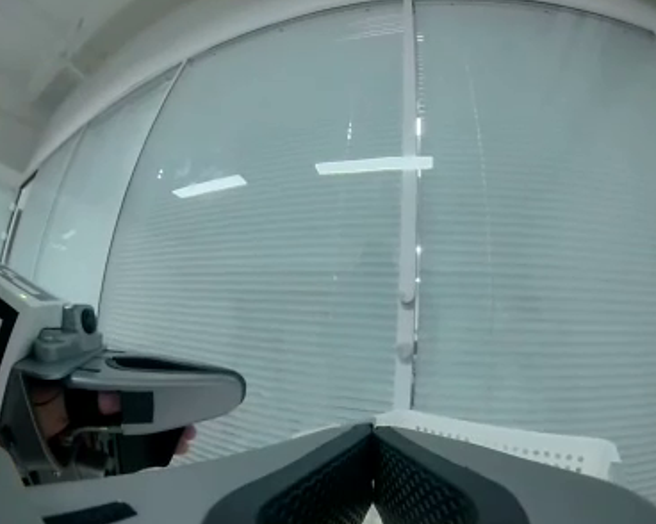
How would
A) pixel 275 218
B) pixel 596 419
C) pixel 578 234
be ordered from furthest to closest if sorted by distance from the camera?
pixel 275 218, pixel 578 234, pixel 596 419

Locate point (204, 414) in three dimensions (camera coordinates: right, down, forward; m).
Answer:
(-0.080, 0.092, 0.148)

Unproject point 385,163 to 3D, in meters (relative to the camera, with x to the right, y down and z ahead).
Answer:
(0.133, -0.240, 0.622)

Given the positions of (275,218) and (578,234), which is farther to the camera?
(275,218)

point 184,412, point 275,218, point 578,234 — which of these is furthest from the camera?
point 275,218

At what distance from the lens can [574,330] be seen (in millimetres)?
377

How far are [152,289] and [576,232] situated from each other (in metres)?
1.115

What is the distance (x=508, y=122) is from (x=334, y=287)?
1.956 ft

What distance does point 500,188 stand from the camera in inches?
20.16

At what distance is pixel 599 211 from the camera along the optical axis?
0.412 m

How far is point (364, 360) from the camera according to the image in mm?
509

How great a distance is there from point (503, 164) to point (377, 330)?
0.474 meters

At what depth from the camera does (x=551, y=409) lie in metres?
0.353

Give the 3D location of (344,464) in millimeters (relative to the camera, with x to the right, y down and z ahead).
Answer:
(3, 66, 74)

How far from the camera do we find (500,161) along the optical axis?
20.79 inches

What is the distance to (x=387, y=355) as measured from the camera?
0.497 meters

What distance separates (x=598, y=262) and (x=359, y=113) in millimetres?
689

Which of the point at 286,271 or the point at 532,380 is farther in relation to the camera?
the point at 286,271

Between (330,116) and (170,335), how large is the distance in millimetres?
747

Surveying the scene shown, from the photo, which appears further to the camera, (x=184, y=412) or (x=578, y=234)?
(x=578, y=234)

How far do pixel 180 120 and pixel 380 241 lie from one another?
3.167ft

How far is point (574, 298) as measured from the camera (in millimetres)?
393

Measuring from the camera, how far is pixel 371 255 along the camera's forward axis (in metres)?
0.569
